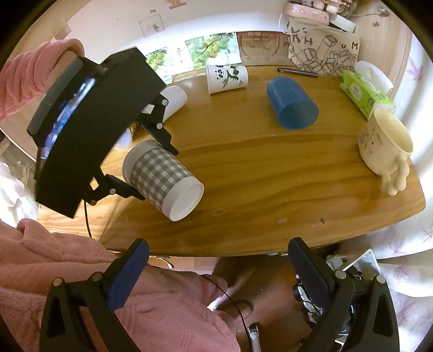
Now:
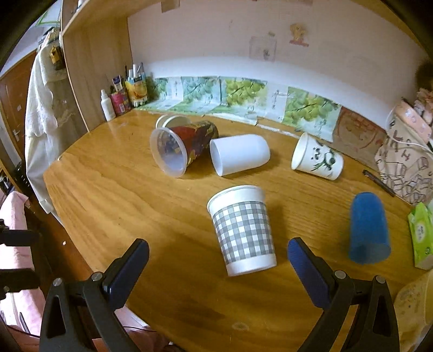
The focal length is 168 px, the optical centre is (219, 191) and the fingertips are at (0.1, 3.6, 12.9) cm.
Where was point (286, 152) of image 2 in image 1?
[202, 87]
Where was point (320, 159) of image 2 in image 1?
[224, 76]
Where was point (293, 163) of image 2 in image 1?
[209, 91]
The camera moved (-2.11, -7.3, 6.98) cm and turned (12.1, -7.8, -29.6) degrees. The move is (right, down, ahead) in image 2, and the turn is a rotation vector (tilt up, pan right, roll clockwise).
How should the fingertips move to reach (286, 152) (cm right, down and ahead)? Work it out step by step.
Match in image 1: (202, 87)
Lens distortion: significant, but it mostly cancels in the depth
With the camera's turn undone = (202, 87) rotated by (-12.1, 7.8, 29.6) degrees = (265, 139)
Parallax in x = 265 - 286 = -21 px
Pixels from centre = 265 - 219 = 46 px
Depth = (focal length * move right - pixels from centre * move ahead) / parallax = (168 * (-2.11) - 46 * 6.98) / (-21) = (-354.48 - 321.08) / (-21) = -675.56 / (-21) = 32.2 cm
Right of the camera ~ 13.9 cm
Down from the camera ~ -8.0 cm
From the fingertips = (right, down, depth) - fingertips = (13.9, -8.0, 32.2) - (0.1, 3.6, 12.9) = (13.8, -11.6, 19.3) cm
If I closed now, would that point be between the fingertips? no
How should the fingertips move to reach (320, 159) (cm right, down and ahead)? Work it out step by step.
Match in image 1: (224, 76)
Lens distortion: too large to triangulate
Depth by eye ~ 23.8 cm
Right of the camera ~ 16.7 cm
Down from the camera ~ -5.2 cm
From the fingertips = (right, down, depth) - fingertips = (16.7, -5.2, 23.8) - (0.1, 3.6, 12.9) = (16.6, -8.8, 10.9) cm
If I closed now, would that point be between the fingertips? no
